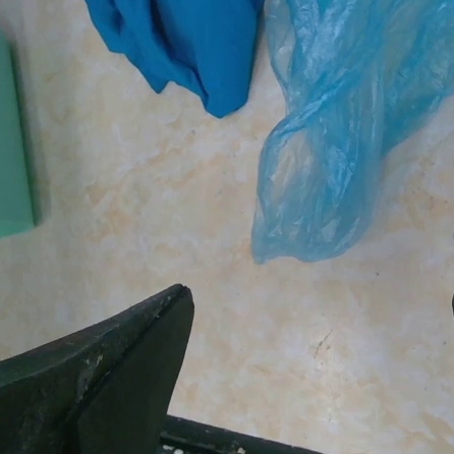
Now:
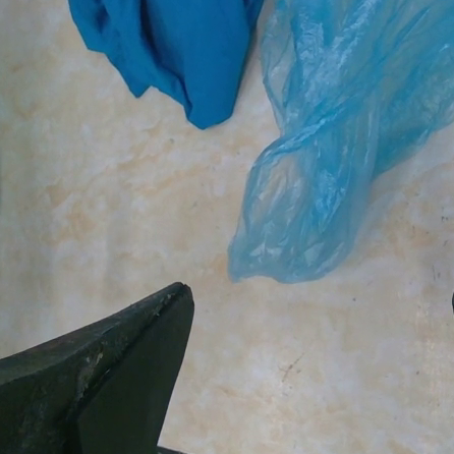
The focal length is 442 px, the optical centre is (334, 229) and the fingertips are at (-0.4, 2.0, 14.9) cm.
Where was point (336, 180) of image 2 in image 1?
[345, 155]
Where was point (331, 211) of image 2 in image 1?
[343, 186]
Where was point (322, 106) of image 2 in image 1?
[321, 81]
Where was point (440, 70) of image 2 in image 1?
[447, 33]
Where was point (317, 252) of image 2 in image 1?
[333, 229]
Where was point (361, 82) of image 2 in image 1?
[359, 53]
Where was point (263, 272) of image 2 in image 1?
[284, 252]
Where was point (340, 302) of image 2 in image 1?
[363, 277]
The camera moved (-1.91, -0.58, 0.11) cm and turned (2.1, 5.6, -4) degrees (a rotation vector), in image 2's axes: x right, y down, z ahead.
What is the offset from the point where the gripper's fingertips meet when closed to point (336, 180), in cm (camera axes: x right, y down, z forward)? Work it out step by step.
Match in image 1: (345, 155)
Lens distortion: small
With the camera's turn undone = (345, 155) rotated by (-2.1, -5.6, 4) degrees = (306, 171)
Disparity in x = 306 - 336 = -30 px
Pixels from centre = 306 - 334 = -28 px
Depth = (focal length × move right - pixels from centre × move ahead) / disparity = (442 × (-1.91) - (-28) × 0.11) / (-30) = (-844.22 - (-3.08)) / (-30) = -841.14 / (-30) = 28.0 cm
Right of the camera = (x - centre x) × depth / focal length = (336 - 334) × 28.0 / 442 = 0.1 cm
Down from the camera = (y - centre y) × depth / focal length = (180 - 229) × 28.0 / 442 = -3.1 cm
Offset = (right, down, depth) - fingertips = (0.1, -3.1, 28.0) - (-0.4, 2.0, 14.9) = (0.5, -5.1, 13.1) cm
If I closed now, would that point be between the fingertips? no
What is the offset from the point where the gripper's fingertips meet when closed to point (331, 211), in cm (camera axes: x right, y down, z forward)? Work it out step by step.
Match in image 1: (343, 186)
Lens distortion: small
With the camera's turn undone = (343, 186) rotated by (-2.1, -5.6, 4) degrees = (302, 201)
Disparity in x = 302 - 331 = -29 px
Pixels from centre = 302 - 334 = -32 px
Depth = (focal length × move right - pixels from centre × move ahead) / disparity = (442 × (-1.91) - (-32) × 0.11) / (-29) = (-844.22 - (-3.52)) / (-29) = -840.7 / (-29) = 29.0 cm
Right of the camera = (x - centre x) × depth / focal length = (331 - 334) × 29.0 / 442 = -0.2 cm
Down from the camera = (y - centre y) × depth / focal length = (211 - 229) × 29.0 / 442 = -1.2 cm
Offset = (right, down, depth) - fingertips = (-0.2, -1.2, 29.0) - (-0.4, 2.0, 14.9) = (0.2, -3.2, 14.1) cm
If I closed now, would that point be between the fingertips? no
